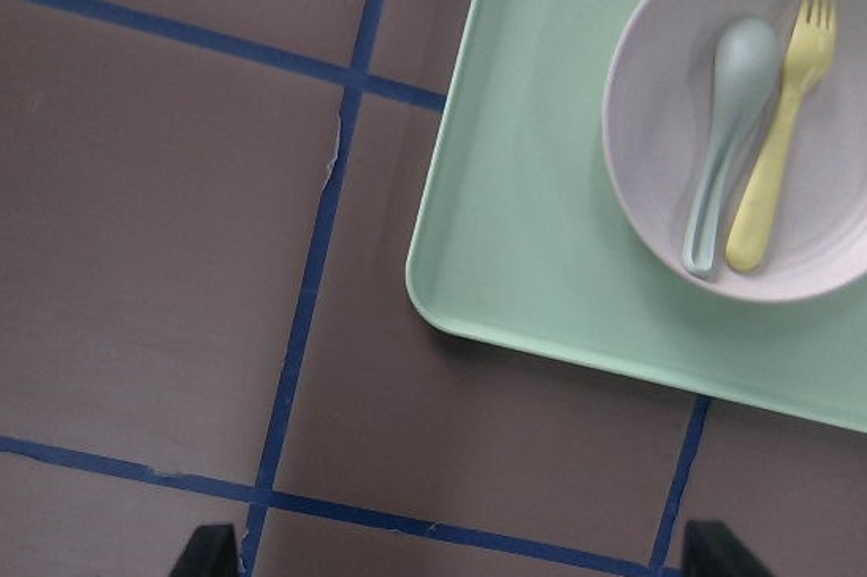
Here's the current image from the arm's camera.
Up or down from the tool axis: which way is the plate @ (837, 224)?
up
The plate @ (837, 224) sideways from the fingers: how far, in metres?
0.227 m right
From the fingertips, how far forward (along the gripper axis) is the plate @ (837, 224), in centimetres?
approximately 28.2 cm
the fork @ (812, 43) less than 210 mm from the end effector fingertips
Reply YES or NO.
NO
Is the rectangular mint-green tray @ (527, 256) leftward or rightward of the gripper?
right
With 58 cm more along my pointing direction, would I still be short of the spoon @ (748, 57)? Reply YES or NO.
NO
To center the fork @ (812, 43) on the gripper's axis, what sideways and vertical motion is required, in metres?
0.199 m right, 0.157 m up
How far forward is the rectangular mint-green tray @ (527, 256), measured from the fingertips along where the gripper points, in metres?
approximately 0.266 m
